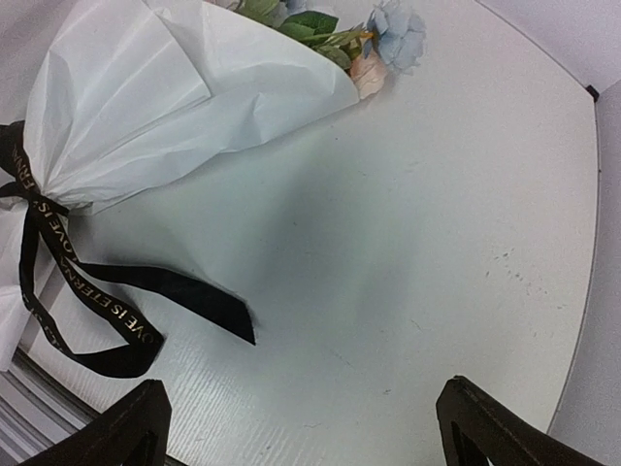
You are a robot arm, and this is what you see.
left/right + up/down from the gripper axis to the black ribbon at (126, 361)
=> Left 12.8 centimetres and down 8.5 centimetres
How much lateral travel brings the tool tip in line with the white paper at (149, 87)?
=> Left 11.0 centimetres
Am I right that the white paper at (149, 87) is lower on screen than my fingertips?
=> No
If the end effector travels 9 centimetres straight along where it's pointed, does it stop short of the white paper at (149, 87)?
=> Yes
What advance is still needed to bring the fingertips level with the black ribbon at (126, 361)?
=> 8.1 centimetres
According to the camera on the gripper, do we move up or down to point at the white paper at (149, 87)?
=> Up
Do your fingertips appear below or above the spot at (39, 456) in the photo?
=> Above
